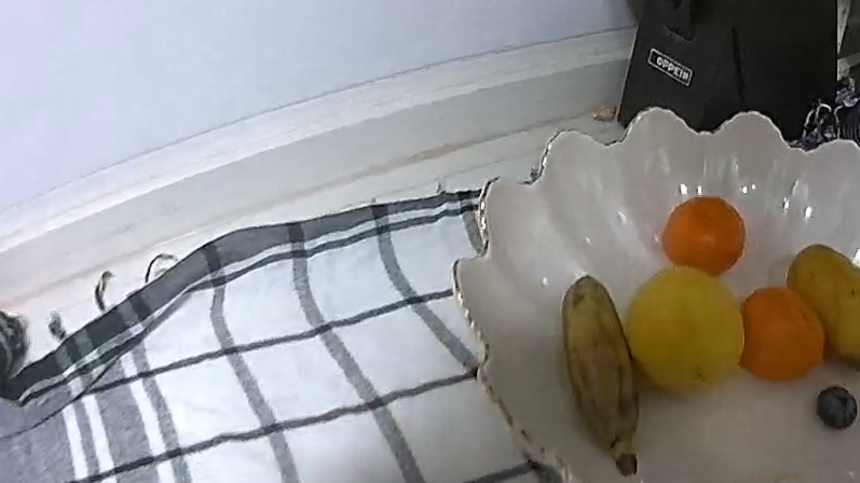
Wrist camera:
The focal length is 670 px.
[INFO] object width the banana (m): 0.029
